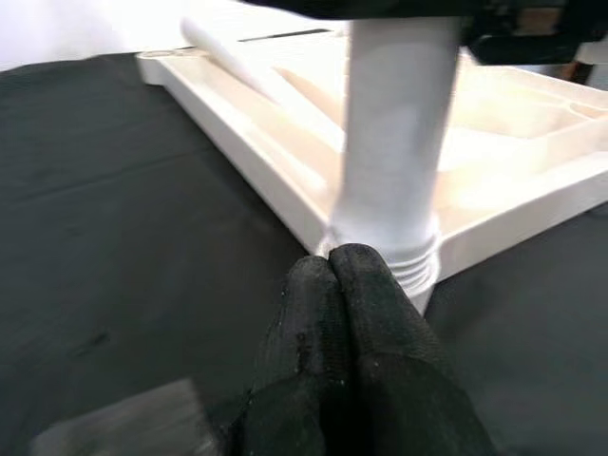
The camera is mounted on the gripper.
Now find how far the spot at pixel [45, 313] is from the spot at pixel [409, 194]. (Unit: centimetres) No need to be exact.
About 17 cm

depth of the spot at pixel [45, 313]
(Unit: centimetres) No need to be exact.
About 18 cm

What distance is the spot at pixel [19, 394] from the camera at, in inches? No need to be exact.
About 6 in

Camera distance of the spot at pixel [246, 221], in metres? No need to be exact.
About 0.24 m

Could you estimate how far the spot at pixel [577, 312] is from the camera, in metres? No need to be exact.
About 0.20 m

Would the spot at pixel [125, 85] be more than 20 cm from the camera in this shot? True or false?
True

